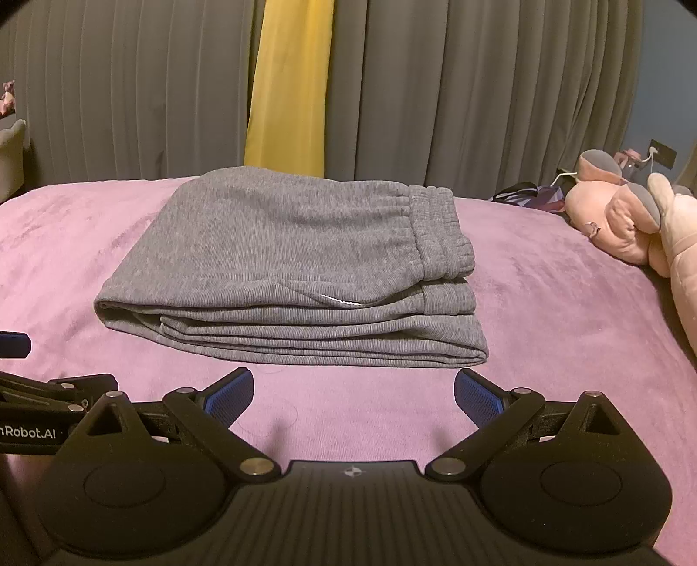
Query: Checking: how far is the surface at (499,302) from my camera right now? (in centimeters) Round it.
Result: About 34 cm.
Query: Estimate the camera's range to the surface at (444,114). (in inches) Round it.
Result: About 40 in.
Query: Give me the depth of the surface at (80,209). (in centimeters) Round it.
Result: About 43 cm.
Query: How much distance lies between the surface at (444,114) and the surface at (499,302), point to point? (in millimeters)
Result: About 968 mm.
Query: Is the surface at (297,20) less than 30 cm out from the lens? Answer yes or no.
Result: No.
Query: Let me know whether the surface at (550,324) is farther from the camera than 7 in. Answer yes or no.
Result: Yes.
